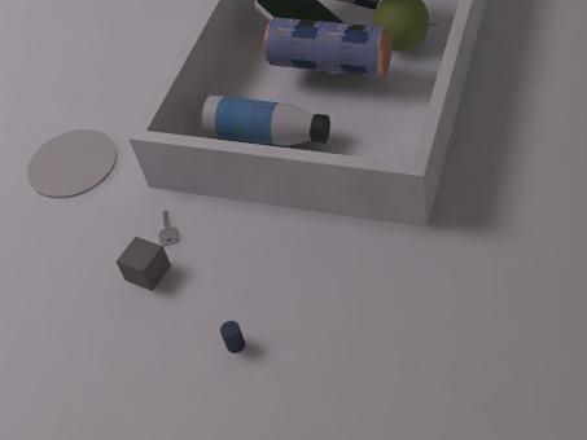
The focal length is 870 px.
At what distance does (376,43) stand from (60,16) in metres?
0.48

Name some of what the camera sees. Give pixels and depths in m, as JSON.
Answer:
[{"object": "cube", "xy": [144, 263], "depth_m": 0.828}, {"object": "bottle", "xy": [262, 122], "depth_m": 0.913}, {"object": "coaster", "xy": [71, 163], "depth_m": 0.971}]

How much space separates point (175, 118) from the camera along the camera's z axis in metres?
0.94

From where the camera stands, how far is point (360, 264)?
2.722 feet

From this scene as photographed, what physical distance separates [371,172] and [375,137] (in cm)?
13.0

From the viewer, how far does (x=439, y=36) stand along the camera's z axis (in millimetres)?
1015

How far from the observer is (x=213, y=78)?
101.9 centimetres

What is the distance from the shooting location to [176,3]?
3.738 ft

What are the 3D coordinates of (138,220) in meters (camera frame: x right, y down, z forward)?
(-0.161, 0.000, 0.908)

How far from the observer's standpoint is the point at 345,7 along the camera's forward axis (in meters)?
1.08

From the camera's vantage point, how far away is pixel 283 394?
756 mm

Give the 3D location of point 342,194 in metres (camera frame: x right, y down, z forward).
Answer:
(0.048, -0.025, 0.845)

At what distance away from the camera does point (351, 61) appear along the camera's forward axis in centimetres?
92.2

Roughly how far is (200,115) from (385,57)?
0.22 metres
